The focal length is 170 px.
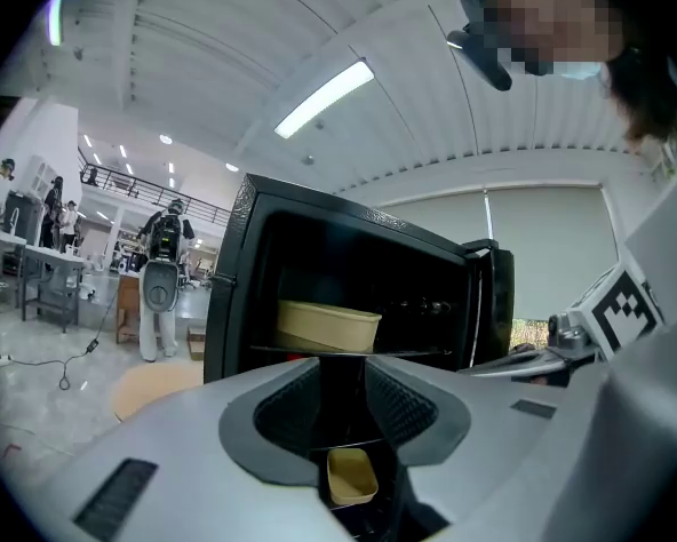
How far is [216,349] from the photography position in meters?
0.131

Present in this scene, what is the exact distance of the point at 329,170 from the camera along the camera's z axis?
8.605ft

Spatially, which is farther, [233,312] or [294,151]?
[294,151]

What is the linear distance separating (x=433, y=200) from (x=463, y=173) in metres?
0.568

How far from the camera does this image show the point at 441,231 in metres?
2.089

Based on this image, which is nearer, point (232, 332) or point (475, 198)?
point (232, 332)

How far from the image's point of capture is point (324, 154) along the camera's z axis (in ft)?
7.375

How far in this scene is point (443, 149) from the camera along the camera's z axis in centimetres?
172.6

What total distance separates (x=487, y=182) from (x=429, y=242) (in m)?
2.519

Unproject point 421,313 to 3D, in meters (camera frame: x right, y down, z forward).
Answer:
(0.148, 0.077, 0.285)

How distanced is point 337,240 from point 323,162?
9.100ft

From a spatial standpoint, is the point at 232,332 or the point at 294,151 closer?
the point at 232,332

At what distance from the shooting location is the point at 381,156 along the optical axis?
2.106m

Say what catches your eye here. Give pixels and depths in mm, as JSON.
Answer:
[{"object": "fridge", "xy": [358, 238], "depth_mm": 197}]

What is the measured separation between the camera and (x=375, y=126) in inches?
64.03

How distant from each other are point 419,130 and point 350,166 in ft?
3.793

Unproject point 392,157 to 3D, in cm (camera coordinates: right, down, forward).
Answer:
(74.4, -159.2, 208.9)

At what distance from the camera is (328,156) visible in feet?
7.409
